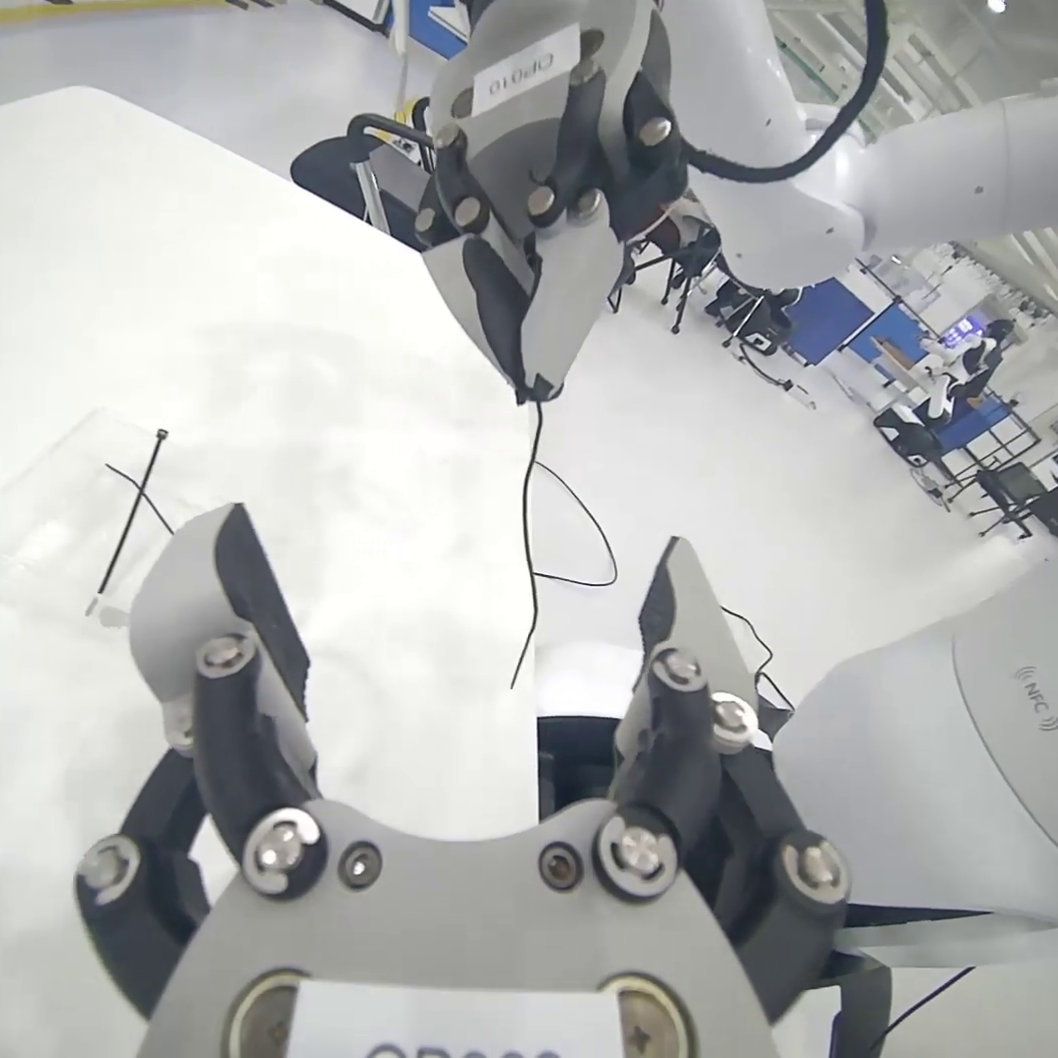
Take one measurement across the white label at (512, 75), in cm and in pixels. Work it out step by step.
Real span ≈ 3.2 cm
Opposite edges: (473, 94), (579, 44)
Span in the image = sqrt((579 - 473)^2 + (94 - 44)^2) = 117 px
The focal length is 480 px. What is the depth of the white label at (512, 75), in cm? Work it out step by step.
Depth = focal length * real span / span in the image = 480 * 3.2 / 117 = 13.1 cm
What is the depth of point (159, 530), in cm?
25.5
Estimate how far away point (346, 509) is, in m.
0.33
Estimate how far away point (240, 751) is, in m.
0.07
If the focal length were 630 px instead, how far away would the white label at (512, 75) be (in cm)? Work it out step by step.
Depth = focal length * real span / span in the image = 630 * 3.2 / 117 = 17.2 cm
